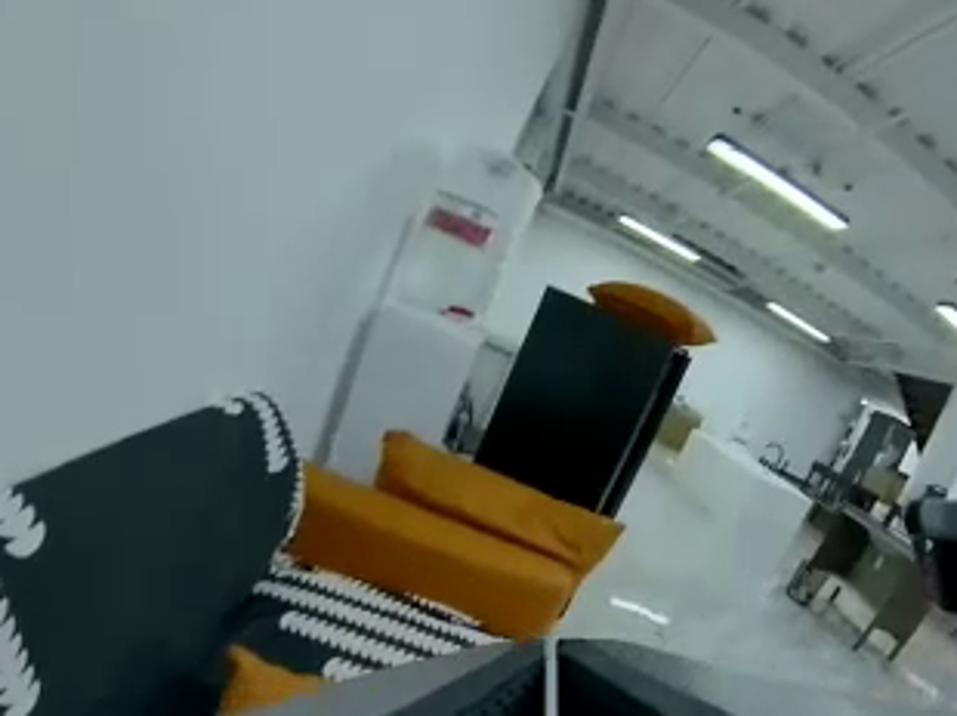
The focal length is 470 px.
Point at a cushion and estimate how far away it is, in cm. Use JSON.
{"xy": [631, 300], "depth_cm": 116.7}
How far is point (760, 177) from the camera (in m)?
2.514
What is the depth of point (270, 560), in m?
0.616
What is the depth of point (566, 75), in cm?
250.9
